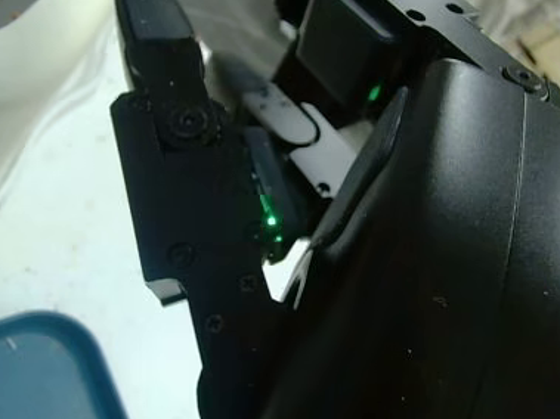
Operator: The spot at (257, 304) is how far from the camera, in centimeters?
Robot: Maybe 7.2 cm.
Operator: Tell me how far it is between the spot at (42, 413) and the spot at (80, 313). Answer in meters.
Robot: Roughly 0.057 m in a straight line.
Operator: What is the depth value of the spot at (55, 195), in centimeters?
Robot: I'd say 29.7 cm.
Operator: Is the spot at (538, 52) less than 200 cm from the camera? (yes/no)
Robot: no
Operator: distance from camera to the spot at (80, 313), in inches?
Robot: The camera is 10.7 in from the spot at (80, 313).
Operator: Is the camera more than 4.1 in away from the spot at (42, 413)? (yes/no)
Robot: yes
